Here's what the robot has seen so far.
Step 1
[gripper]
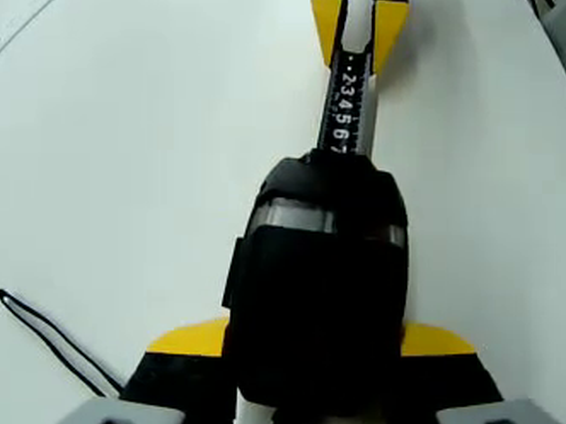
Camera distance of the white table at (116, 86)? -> Around 23.2 centimetres
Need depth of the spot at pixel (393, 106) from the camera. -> Around 21.8 centimetres
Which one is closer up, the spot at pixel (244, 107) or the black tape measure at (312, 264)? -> The black tape measure at (312, 264)
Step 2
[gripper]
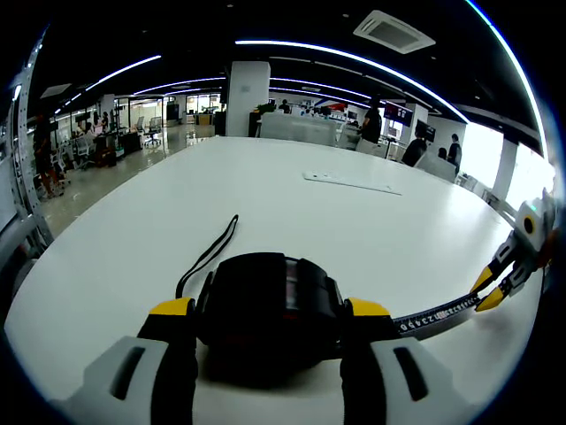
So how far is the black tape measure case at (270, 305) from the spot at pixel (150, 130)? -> Around 594.7 centimetres
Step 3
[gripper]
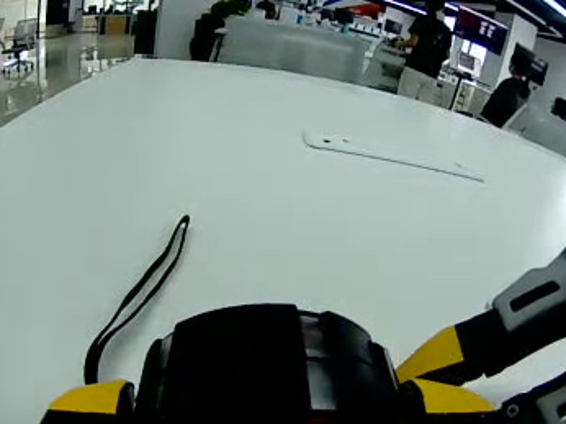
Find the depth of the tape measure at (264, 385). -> Around 7.2 centimetres
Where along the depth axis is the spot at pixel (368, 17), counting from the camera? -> Around 532.3 centimetres
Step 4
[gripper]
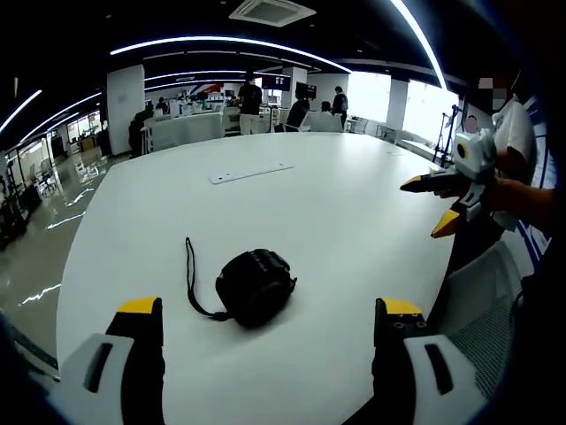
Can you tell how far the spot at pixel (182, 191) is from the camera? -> Around 47.1 centimetres
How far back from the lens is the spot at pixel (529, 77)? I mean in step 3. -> Around 261.0 centimetres
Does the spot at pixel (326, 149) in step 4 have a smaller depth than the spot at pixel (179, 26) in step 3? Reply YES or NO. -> YES
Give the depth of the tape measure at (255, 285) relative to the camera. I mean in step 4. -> Around 17.3 centimetres
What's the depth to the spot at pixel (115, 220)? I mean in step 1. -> Around 18.2 centimetres
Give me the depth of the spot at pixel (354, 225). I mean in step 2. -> Around 28.3 centimetres
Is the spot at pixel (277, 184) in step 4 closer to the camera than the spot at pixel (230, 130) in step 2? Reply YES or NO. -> YES
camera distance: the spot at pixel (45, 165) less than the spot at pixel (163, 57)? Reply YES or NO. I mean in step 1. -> YES
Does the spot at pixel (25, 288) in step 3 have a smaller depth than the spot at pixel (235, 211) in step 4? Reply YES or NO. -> YES
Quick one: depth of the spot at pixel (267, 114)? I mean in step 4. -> Around 330.9 centimetres
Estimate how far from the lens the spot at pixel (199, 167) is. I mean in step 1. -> Around 19.8 centimetres
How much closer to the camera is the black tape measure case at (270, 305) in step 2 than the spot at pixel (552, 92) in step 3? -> 466.2 centimetres
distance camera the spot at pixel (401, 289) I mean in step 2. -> Around 17.0 centimetres
